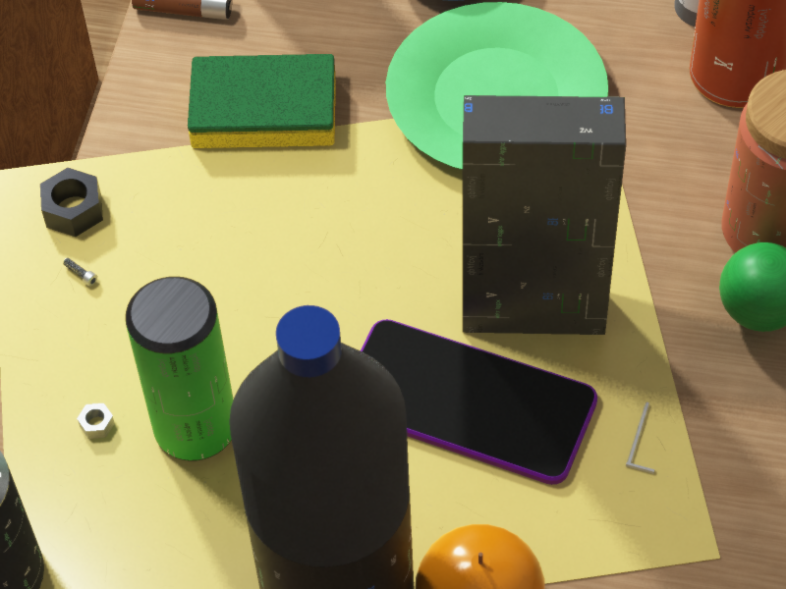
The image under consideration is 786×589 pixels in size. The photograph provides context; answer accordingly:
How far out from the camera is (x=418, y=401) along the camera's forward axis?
126.1 centimetres

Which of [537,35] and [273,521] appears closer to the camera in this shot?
[273,521]

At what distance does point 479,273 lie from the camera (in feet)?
4.071

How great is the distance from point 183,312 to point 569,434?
0.259m

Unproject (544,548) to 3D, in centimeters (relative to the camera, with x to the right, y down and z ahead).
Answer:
(9.2, 15.3, 121.1)

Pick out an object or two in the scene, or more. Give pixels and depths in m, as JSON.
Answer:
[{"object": "box", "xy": [540, 212], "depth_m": 1.186}, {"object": "phone", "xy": [484, 401], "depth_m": 1.259}]

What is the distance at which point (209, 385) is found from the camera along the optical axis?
1.185m

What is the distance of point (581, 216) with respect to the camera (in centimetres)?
118.7

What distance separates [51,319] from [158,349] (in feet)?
0.636

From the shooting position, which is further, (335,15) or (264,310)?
(335,15)

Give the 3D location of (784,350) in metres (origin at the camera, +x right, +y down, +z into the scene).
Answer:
(0.251, 0.036, 1.285)

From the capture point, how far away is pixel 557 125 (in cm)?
113.7

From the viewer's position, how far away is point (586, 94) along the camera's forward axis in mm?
1391

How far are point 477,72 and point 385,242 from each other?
0.158 meters

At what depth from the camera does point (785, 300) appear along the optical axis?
125.3cm

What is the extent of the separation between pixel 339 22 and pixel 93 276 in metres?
0.276

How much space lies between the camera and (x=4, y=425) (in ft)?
4.164

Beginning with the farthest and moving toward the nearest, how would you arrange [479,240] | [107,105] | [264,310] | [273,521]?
1. [107,105]
2. [264,310]
3. [479,240]
4. [273,521]
